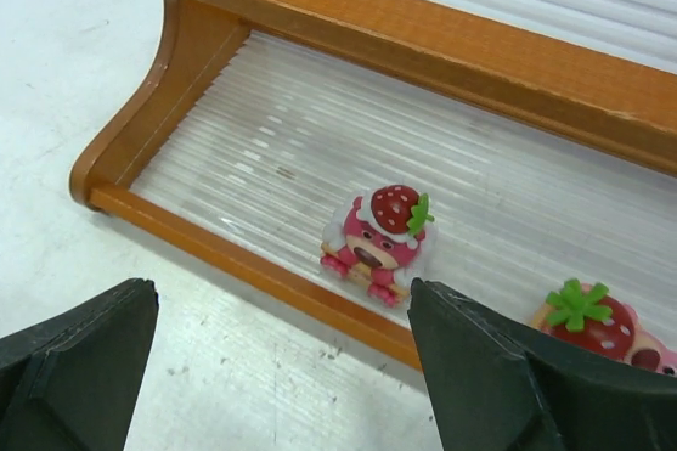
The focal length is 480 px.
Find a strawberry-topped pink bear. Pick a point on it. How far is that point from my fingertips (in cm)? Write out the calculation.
Where the fingertips would meet: at (276, 271), depth ≈ 14.9 cm
Strawberry-topped pink bear: at (378, 237), depth ≈ 21.0 cm
Ahead = object depth - fingertip depth = 21.0 - 14.9 = 6.1 cm
Right of the fingertips ≈ 4.4 cm
Down from the fingertips ≈ -0.7 cm
Straight-line distance = √(ahead² + right² + down²) = √(6.1² + 4.4² + (-0.7)²) = 7.6 cm
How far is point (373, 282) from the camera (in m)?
0.237
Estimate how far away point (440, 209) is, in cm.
27.9
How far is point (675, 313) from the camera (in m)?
0.243
